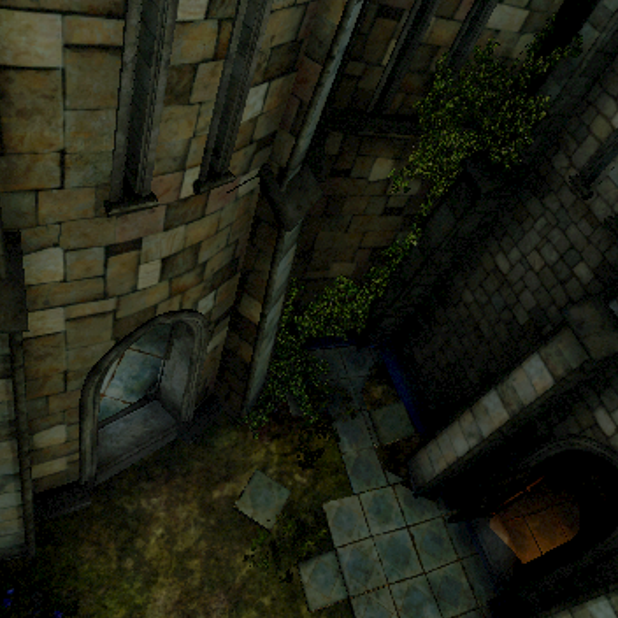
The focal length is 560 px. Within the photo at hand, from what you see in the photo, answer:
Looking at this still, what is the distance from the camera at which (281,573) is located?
1038 cm

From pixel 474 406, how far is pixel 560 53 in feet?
20.1

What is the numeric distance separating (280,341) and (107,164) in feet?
25.4

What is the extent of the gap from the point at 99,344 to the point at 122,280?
45.8 inches

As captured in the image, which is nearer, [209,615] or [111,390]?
[209,615]

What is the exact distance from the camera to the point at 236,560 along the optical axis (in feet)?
33.9

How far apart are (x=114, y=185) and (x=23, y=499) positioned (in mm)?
4940

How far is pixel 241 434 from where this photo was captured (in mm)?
11518

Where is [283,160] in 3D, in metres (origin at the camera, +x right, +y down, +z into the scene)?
(-0.32, -1.95, 7.10)

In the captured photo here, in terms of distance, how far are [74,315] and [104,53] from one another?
3394mm

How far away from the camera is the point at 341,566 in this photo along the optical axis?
1054 cm

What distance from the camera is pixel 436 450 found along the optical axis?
1114 centimetres

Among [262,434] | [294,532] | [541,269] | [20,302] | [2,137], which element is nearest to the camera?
[2,137]

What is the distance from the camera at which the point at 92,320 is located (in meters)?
6.99

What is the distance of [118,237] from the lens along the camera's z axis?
6147 millimetres

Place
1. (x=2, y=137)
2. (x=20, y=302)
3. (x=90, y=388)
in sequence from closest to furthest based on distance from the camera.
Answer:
(x=2, y=137)
(x=20, y=302)
(x=90, y=388)

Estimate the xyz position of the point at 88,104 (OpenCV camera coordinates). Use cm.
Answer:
(-185, -174, 465)

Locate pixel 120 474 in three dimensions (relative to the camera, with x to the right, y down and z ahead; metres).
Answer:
(-3.35, 2.88, 10.72)

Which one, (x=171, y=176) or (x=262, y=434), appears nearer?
(x=171, y=176)

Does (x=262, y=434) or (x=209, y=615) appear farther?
(x=262, y=434)

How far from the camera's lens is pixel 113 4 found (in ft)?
13.2

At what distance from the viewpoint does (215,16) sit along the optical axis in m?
4.58

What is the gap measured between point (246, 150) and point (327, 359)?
7.22 m
